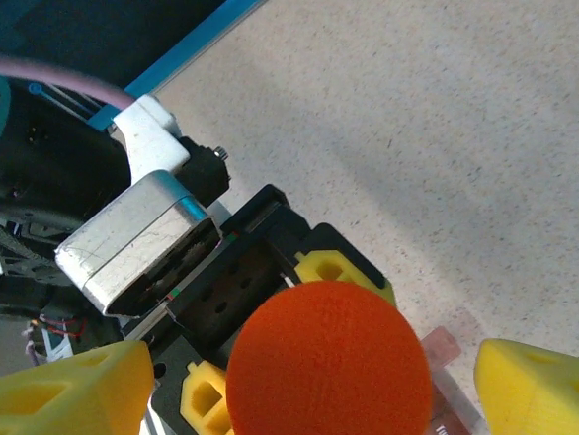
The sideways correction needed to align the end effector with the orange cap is 0.004 m to the right.
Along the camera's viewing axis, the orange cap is 0.090 m out.
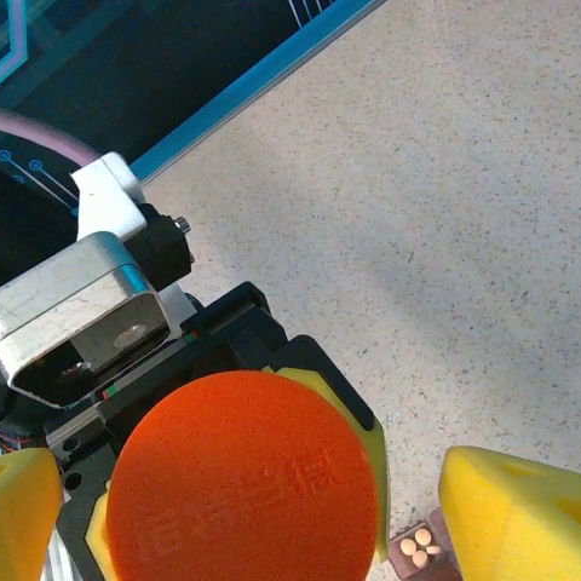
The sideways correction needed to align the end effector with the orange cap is 0.001 m to the left.
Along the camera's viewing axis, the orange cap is 0.084 m out.
